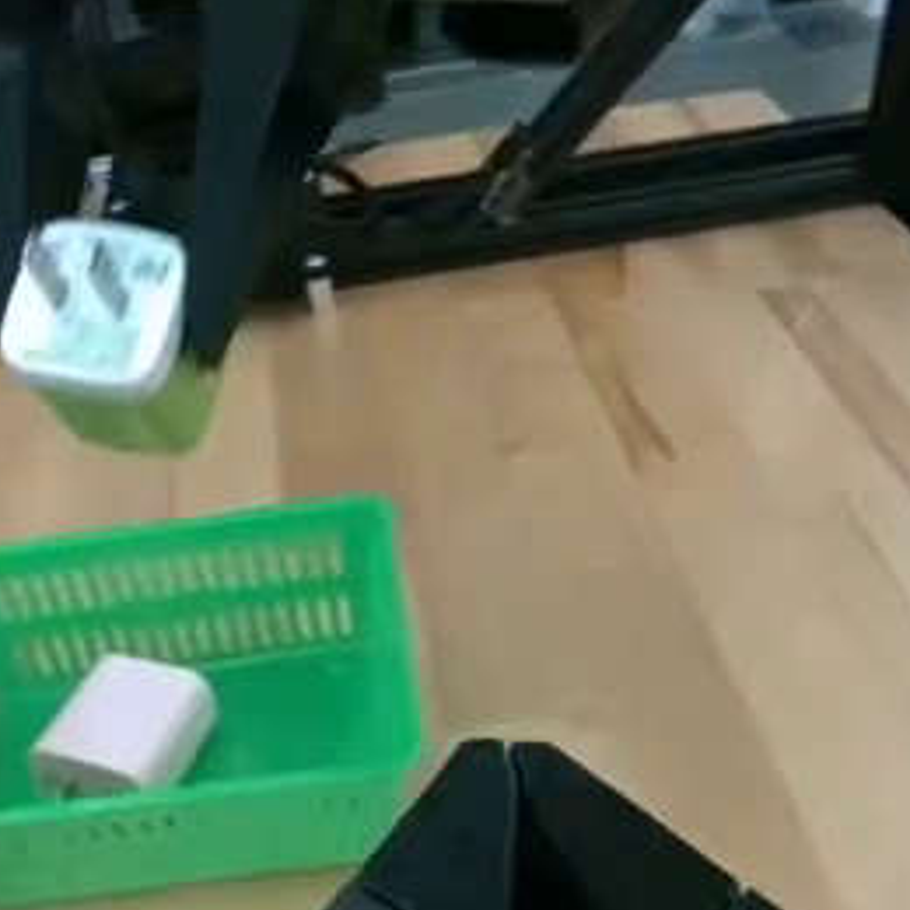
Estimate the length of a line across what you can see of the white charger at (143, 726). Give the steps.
Actual size ≈ 5.0 cm
Edge pixels: (47, 726), (211, 726)
Size in the image = 211 - 47 = 164 px
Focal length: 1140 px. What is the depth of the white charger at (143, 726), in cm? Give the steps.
Depth = focal length · actual size / size in the image = 1140 · 5.0 / 164 = 34.8 cm
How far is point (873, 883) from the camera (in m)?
0.309
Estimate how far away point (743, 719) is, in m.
0.355
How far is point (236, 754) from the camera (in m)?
0.366
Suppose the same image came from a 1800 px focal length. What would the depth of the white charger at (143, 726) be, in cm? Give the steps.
Depth = focal length · actual size / size in the image = 1800 · 5.0 / 164 = 54.9 cm
